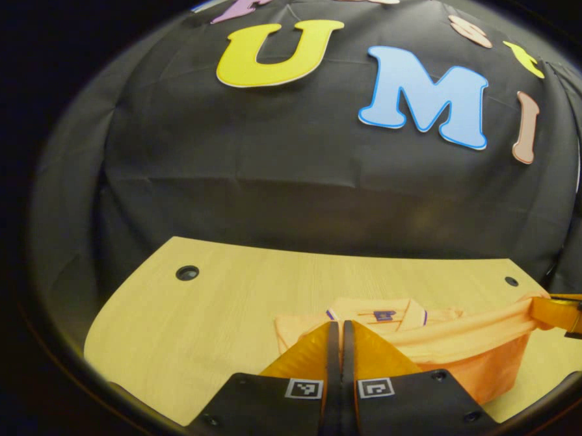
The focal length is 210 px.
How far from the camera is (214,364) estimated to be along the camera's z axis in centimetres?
22.3

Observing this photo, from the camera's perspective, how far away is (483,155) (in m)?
0.40

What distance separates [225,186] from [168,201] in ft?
0.80

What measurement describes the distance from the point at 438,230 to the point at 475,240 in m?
0.17

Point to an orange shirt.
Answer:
(475, 360)

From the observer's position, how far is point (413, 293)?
372 millimetres

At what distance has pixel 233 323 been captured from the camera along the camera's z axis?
312 millimetres

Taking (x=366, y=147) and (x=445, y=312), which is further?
(x=366, y=147)

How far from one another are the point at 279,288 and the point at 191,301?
192 mm

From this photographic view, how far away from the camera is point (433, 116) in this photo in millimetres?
408

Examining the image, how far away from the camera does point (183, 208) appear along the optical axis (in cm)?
62.3

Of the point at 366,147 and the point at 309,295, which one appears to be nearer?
the point at 309,295

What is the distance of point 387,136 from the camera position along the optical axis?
455mm

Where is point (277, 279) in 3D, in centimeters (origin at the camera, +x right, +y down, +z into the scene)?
(-3.4, 15.1, 43.8)

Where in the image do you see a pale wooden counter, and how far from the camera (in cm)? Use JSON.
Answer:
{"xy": [196, 326], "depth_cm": 29.5}

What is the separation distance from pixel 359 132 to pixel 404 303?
466 mm

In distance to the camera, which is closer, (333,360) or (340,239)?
(333,360)

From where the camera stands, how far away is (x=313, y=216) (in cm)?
55.7

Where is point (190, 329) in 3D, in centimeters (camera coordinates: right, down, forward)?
(-19.2, 21.1, 28.5)
